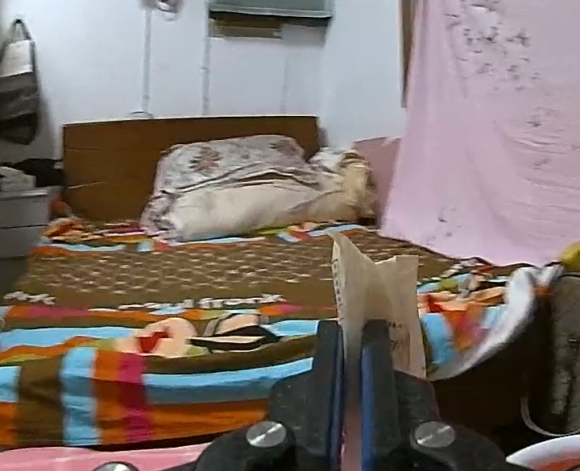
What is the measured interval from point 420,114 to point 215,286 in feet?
3.462

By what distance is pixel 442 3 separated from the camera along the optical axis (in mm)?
1705

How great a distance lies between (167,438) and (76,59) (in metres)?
2.354

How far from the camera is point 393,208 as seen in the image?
1971mm

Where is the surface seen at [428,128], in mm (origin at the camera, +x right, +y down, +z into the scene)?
(525, -409, 1806)

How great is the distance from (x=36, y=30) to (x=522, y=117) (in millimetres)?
2426

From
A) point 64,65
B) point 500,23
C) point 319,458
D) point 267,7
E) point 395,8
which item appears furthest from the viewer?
point 267,7

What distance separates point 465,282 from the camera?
3.746 ft

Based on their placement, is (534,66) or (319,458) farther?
(534,66)

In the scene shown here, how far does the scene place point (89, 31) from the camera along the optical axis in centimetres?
239.4

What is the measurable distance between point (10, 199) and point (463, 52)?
1981 mm

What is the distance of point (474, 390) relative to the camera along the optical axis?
0.831 metres

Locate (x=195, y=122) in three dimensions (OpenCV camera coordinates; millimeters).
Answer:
(-512, -594, 2570)

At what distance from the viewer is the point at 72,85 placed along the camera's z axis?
2.415 meters

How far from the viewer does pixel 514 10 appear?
135.4 cm

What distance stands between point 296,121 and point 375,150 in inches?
25.40

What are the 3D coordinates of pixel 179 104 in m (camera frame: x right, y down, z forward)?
(-0.619, -0.711, 2.617)

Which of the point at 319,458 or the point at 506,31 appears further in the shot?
the point at 506,31

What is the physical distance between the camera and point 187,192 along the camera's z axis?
2176 millimetres

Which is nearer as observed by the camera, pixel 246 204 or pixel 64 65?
pixel 246 204

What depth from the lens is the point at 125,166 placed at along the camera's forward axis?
2465 millimetres

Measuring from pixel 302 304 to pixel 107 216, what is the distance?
5.389 ft

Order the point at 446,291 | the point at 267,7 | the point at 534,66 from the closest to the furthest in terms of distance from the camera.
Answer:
the point at 446,291
the point at 534,66
the point at 267,7
